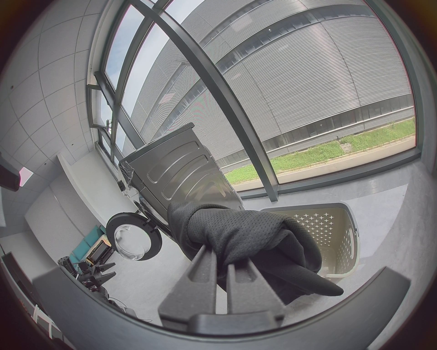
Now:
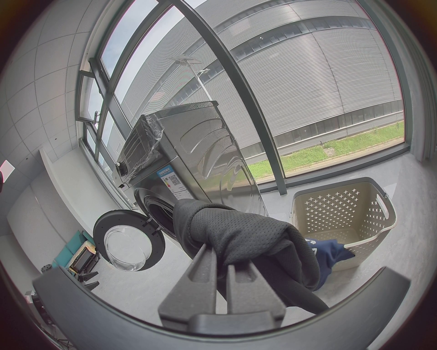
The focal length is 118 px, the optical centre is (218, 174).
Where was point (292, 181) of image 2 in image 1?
[285, 187]
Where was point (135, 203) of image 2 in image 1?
[137, 207]
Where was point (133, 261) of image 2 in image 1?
[136, 252]
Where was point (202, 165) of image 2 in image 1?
[167, 189]
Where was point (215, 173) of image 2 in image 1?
[180, 194]
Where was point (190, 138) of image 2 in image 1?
[157, 170]
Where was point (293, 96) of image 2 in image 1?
[281, 101]
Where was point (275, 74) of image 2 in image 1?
[259, 80]
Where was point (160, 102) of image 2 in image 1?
[160, 114]
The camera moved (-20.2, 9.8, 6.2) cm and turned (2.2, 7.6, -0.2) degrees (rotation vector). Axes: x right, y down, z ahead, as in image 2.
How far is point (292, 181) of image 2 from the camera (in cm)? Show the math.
Same point in image 1: (285, 187)
Lens distortion: too large to triangulate
Estimated depth: about 92.4 cm
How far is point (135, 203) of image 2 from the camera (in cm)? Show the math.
Same point in image 1: (137, 207)
Lens distortion: too large to triangulate
Estimated depth: about 57.3 cm
